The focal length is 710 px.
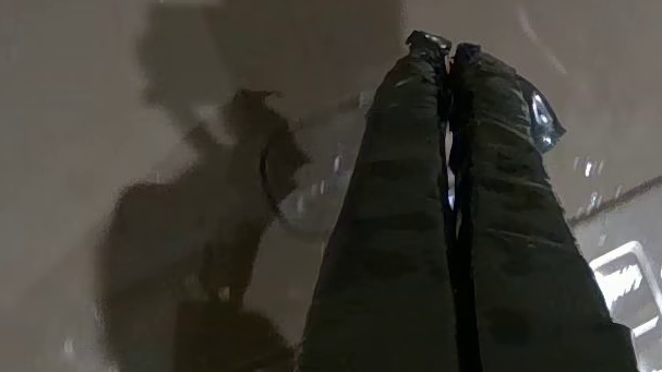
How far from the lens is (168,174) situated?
18.9 centimetres

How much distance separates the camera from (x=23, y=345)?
0.180m

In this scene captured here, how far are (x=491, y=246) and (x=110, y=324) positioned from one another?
0.124m

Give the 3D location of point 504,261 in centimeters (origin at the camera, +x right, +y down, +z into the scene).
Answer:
(2.1, 0.9, 8.5)

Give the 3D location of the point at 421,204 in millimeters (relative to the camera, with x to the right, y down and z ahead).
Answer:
(12, 2, 92)

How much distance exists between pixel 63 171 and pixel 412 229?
125 millimetres

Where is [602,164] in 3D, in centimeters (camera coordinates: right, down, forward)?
(8.0, -0.6, 20.4)

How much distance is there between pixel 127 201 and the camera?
18.6 centimetres

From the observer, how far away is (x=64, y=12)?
19.2cm

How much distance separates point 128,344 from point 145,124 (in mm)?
56

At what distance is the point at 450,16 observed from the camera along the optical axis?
205mm

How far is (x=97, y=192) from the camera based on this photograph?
18.6 centimetres

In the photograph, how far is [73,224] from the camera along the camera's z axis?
0.185m

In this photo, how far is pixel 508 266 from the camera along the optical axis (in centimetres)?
8.4

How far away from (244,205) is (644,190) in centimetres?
11.6

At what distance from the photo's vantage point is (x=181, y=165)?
0.189 metres

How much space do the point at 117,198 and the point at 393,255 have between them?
118 millimetres

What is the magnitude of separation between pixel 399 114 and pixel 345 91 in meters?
0.088
